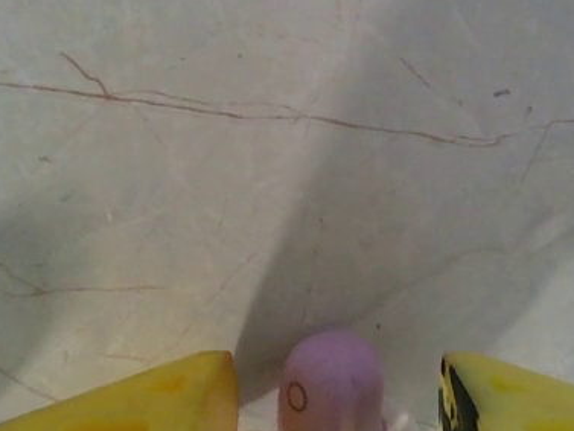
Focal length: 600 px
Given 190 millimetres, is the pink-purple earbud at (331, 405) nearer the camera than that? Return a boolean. True
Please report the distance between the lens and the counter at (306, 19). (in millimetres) 83
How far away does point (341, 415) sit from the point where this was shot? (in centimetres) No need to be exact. 9
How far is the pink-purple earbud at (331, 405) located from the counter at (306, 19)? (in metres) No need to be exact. 0.06
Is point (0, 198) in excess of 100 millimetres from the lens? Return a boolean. False
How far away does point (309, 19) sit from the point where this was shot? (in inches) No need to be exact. 3
